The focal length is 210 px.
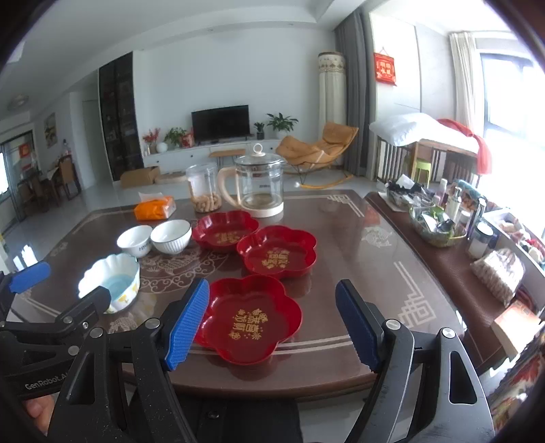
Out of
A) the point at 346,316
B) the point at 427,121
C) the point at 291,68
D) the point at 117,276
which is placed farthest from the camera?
the point at 291,68

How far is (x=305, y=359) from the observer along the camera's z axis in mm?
270

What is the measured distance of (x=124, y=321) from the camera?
315 mm

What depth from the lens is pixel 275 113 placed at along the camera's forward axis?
8.954 feet

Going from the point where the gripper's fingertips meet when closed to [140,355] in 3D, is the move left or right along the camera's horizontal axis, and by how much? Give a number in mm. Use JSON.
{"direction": "left", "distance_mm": 53}

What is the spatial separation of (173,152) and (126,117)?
1.12m

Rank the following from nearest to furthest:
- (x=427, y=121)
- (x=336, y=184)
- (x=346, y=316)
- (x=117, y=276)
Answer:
(x=346, y=316) → (x=117, y=276) → (x=427, y=121) → (x=336, y=184)

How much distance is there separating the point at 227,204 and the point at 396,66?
263.4 centimetres

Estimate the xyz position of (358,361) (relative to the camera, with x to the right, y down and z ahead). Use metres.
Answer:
(0.135, 0.208, 0.253)

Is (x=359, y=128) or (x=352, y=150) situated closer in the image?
(x=359, y=128)

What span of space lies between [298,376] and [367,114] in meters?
2.68

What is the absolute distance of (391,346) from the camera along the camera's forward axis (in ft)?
0.21

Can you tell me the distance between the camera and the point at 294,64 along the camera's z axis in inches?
93.97

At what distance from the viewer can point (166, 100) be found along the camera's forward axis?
2537mm

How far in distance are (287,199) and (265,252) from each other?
1.076ft

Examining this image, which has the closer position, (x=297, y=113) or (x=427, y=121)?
(x=427, y=121)

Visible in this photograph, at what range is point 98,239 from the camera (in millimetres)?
579

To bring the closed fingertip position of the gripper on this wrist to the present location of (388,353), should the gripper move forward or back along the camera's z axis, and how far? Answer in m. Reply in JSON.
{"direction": "back", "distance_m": 0.065}

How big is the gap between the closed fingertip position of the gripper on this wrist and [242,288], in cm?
26.6

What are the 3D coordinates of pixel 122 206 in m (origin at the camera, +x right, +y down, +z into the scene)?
(-0.695, -0.090, 0.817)

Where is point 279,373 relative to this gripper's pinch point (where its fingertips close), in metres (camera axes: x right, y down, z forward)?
(0.013, 0.178, 0.122)

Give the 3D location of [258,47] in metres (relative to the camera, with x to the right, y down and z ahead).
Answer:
(-0.166, -2.592, 2.252)

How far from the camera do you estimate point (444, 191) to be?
74.8cm

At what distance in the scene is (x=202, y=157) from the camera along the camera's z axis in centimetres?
286.1

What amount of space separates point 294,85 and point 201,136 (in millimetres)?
1572

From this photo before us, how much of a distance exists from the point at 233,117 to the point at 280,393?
10.239 feet
